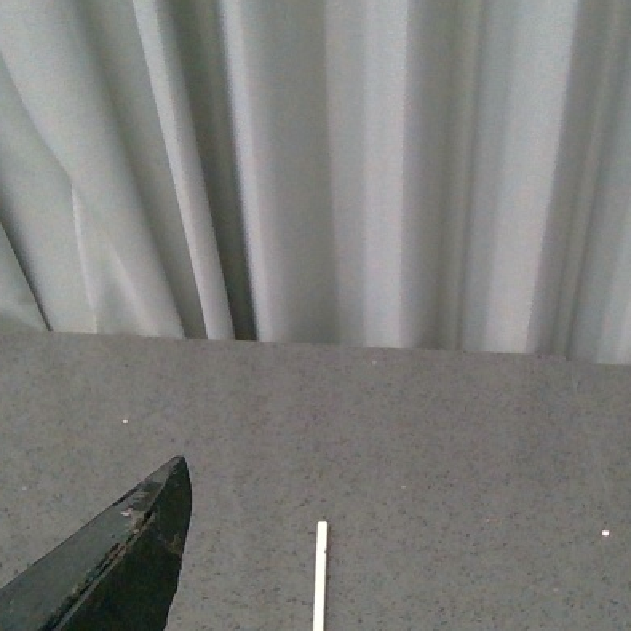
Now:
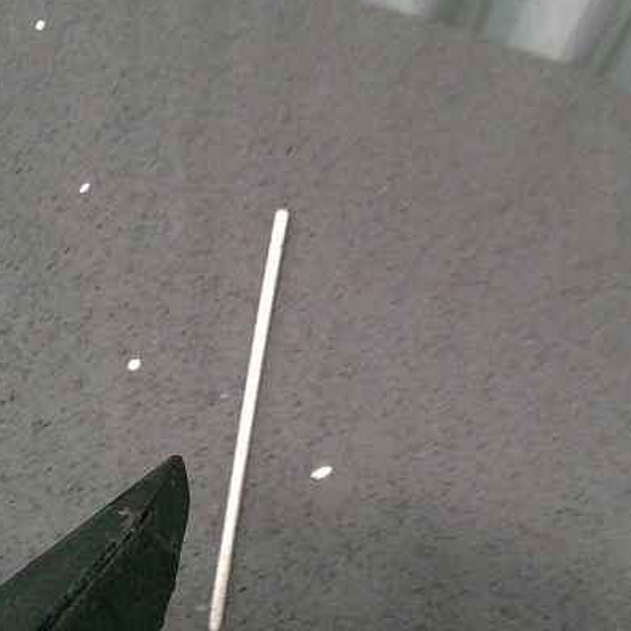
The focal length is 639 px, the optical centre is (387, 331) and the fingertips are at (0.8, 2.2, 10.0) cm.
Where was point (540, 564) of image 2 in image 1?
out of view
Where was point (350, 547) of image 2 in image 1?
out of view
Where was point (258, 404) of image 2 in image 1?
out of view
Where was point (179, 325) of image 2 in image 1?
out of view
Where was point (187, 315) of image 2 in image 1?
[255, 626]
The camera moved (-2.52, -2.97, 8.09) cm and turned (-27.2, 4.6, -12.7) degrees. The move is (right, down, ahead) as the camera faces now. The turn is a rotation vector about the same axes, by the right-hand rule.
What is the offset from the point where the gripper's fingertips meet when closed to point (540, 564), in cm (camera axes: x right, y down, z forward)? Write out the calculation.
In image 1: out of view, so can't triangulate
Depth by eye ≈ 30.6 cm
Right of the camera = (x - centre x) × depth / focal length = (540 - 387) × 30.6 / 639 = 7.3 cm
Down from the camera = (y - centre y) × depth / focal length = (564 - 331) × 30.6 / 639 = 11.2 cm
From the fingertips = (right, down, depth) - fingertips = (7.3, 11.2, 30.6) - (0.8, 2.2, 10.0) = (6.5, 9.0, 20.6) cm
Between the fingers? no
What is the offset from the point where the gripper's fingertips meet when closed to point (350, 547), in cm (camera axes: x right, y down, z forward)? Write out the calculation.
In image 1: out of view, so can't triangulate
Depth by eye ≈ 29.1 cm
Right of the camera = (x - centre x) × depth / focal length = (350 - 387) × 29.1 / 639 = -1.7 cm
Down from the camera = (y - centre y) × depth / focal length = (547 - 331) × 29.1 / 639 = 9.8 cm
From the fingertips = (right, down, depth) - fingertips = (-1.7, 9.8, 29.1) - (0.8, 2.2, 10.0) = (-2.5, 7.6, 19.1) cm
Between the fingers? no
